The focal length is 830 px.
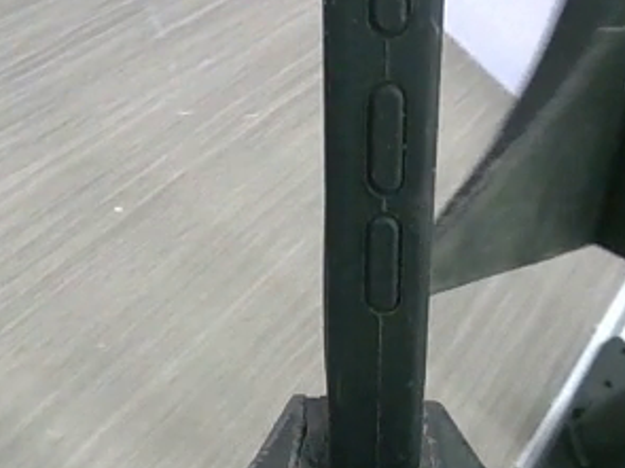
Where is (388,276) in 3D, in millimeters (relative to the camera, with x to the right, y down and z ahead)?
(9, 5, 96)

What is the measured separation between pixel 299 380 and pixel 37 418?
149mm

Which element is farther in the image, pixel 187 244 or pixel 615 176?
pixel 187 244

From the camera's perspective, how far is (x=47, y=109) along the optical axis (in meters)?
0.53

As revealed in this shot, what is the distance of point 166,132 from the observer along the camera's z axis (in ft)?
1.82

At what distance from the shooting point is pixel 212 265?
512mm

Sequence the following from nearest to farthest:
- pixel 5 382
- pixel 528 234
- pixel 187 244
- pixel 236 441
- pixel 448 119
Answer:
pixel 528 234 → pixel 5 382 → pixel 236 441 → pixel 187 244 → pixel 448 119

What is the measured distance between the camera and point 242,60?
0.62 m

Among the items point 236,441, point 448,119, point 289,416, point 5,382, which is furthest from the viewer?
point 448,119

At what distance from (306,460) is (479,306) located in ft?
1.62

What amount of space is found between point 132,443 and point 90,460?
0.076 ft

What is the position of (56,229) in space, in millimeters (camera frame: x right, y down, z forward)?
(-143, -1, 484)

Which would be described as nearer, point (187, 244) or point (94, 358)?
point (94, 358)

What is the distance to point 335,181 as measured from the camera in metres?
0.09

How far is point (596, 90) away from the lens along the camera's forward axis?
0.748 ft

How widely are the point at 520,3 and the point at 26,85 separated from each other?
41.8 centimetres

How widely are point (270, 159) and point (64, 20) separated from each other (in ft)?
0.52

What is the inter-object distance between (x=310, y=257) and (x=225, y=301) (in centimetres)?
7.2

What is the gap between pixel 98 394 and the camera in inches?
17.30

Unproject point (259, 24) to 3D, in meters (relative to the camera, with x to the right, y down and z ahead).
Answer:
(-0.039, -0.157, 0.650)

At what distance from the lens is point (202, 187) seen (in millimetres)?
542

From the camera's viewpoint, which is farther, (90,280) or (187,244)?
(187,244)

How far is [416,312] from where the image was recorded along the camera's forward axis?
0.10 meters
